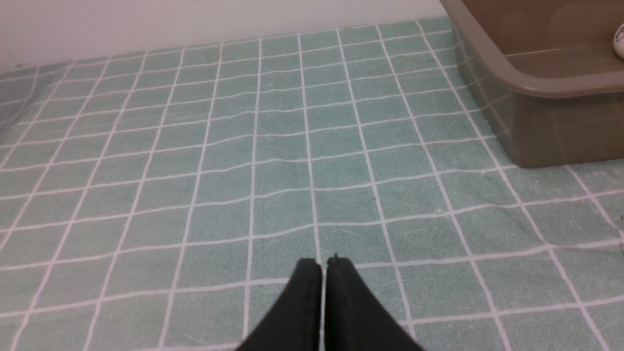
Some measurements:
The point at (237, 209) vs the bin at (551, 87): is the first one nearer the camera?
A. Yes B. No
B
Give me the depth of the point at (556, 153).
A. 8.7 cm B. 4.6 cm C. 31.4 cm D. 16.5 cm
C
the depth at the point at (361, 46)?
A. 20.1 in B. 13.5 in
A
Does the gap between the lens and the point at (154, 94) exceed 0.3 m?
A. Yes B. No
A
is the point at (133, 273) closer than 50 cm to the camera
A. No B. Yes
B
